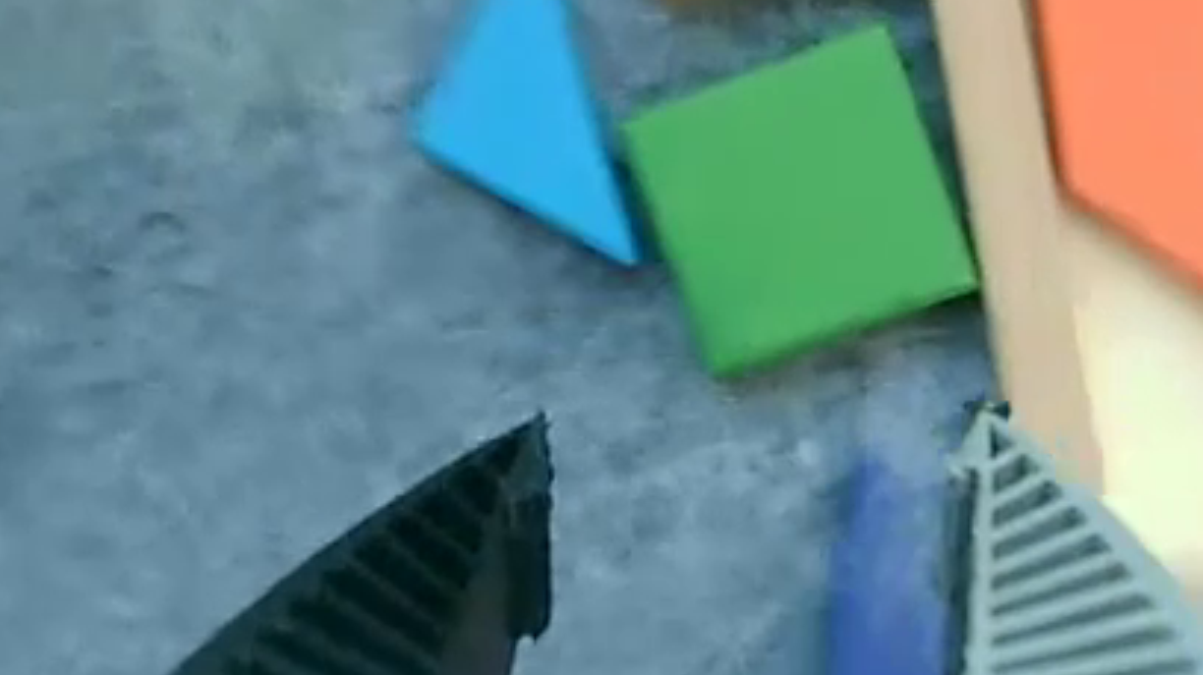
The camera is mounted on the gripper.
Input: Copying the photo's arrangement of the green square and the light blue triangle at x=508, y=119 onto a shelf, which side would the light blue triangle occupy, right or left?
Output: left
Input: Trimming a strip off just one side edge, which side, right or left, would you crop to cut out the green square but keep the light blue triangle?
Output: right
